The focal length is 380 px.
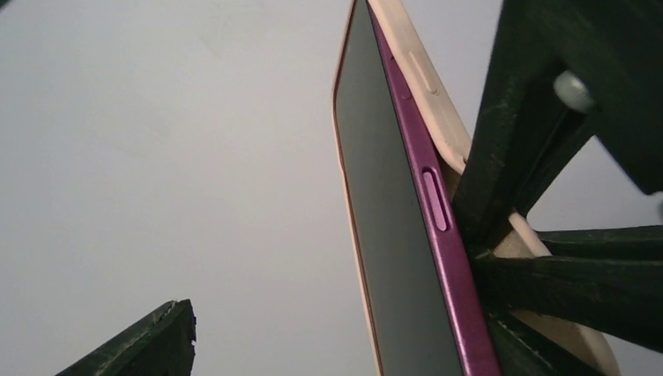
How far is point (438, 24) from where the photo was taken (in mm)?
427

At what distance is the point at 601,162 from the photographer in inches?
15.69

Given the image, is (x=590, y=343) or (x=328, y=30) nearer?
(x=590, y=343)

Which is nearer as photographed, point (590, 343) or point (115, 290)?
point (590, 343)

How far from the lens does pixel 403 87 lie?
0.109 m

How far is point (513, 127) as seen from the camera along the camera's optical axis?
0.066 metres

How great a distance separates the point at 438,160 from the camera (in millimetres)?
99

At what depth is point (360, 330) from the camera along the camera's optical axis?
439 mm

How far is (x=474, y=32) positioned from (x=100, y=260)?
538 millimetres

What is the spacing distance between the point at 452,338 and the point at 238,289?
1.353 feet

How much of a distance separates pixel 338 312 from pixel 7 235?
0.469 m

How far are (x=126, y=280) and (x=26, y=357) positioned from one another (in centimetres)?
19.1

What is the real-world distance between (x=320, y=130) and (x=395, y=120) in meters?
0.345

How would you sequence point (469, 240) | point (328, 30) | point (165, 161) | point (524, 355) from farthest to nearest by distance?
1. point (165, 161)
2. point (328, 30)
3. point (469, 240)
4. point (524, 355)

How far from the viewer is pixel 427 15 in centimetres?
42.9

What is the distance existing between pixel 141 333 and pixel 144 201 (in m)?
0.457

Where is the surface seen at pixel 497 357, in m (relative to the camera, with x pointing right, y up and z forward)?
(0.033, -0.033, 0.076)

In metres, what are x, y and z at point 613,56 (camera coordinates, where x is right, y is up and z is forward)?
(0.031, 0.015, 0.043)

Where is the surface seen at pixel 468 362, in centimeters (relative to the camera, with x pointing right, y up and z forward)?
(2.9, -3.6, 8.1)

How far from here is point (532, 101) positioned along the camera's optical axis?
62 millimetres

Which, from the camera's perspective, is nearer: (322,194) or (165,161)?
(322,194)

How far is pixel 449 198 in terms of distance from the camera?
0.098m

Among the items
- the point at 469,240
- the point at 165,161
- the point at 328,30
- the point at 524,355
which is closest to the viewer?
the point at 524,355
